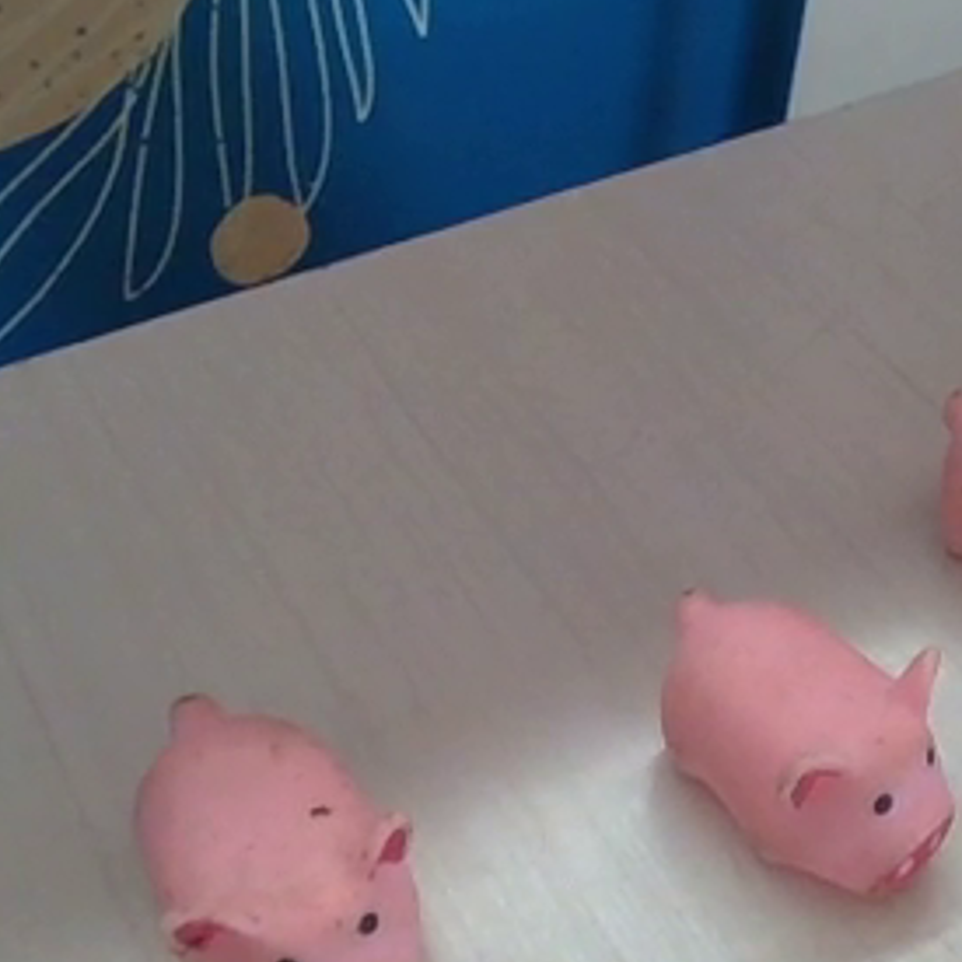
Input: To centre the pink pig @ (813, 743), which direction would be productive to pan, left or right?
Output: Right
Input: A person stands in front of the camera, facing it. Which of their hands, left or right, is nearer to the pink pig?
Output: Left
